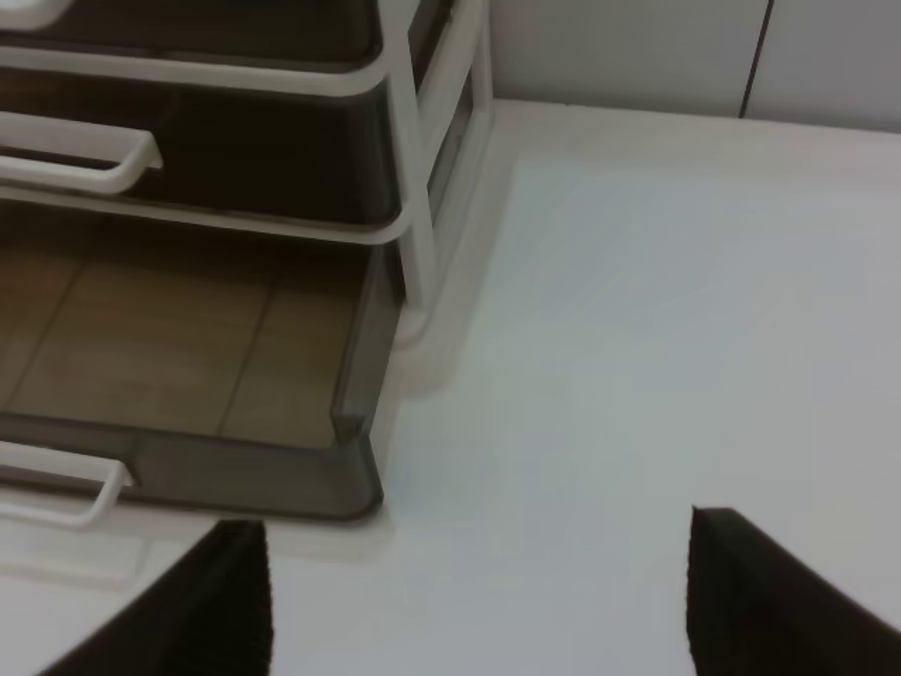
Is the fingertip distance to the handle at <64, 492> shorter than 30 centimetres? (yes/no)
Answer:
no
